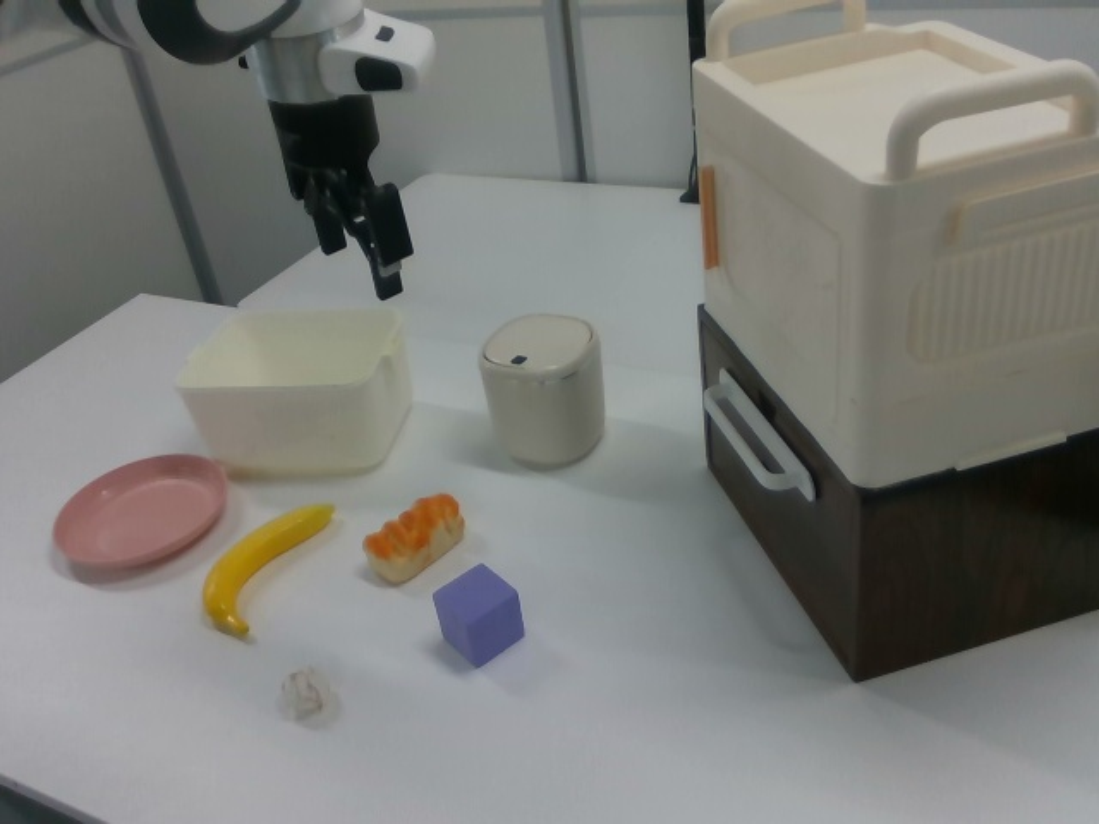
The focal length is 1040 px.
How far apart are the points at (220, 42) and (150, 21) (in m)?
0.041
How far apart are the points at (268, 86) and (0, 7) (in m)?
0.168
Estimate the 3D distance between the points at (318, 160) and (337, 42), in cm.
9.1
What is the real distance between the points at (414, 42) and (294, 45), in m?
0.084
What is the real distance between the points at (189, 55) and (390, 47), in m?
0.143
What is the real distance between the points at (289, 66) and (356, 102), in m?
0.058
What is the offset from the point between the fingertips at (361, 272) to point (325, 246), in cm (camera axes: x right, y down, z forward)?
-3.4, -2.4, 1.7
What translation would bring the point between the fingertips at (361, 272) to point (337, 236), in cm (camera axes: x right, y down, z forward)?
-2.4, -3.4, 2.0
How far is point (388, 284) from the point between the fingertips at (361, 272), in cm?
5.9
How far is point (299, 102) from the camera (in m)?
0.745
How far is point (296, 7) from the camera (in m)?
0.678
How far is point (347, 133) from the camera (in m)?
0.759
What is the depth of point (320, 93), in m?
0.726
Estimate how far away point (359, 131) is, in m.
0.766
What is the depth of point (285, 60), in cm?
71.0
